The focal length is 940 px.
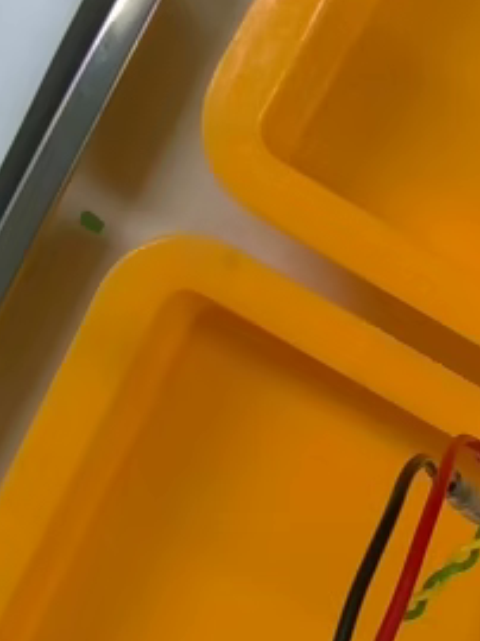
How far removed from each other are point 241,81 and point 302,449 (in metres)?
0.12

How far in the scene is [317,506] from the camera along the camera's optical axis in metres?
0.32

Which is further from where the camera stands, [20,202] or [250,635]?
[250,635]

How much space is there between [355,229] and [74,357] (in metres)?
0.08

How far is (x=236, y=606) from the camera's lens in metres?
0.32

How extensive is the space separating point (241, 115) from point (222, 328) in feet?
0.29

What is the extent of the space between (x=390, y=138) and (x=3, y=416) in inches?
6.26

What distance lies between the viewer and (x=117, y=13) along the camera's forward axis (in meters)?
0.29

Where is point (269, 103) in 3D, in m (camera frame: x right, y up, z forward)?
(0.008, 0.054, 0.250)

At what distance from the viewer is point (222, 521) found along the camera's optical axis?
0.32 m

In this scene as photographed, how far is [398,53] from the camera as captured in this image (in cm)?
30.8

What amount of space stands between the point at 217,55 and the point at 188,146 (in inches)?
1.16

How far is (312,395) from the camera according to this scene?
0.32 meters

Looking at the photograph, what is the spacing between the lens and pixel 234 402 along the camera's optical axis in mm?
319

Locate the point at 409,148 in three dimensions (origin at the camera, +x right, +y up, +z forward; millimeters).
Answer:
(55, 54, 309)

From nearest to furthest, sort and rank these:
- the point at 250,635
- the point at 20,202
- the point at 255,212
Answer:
1. the point at 255,212
2. the point at 20,202
3. the point at 250,635

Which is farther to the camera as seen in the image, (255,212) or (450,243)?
(450,243)

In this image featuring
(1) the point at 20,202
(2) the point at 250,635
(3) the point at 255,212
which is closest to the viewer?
(3) the point at 255,212

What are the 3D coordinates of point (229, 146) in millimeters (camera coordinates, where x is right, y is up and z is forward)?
(-2, 43, 250)

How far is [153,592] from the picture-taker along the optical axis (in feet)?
1.06

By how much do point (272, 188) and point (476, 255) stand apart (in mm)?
91

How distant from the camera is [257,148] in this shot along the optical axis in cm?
25.0

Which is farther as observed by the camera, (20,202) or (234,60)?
(20,202)
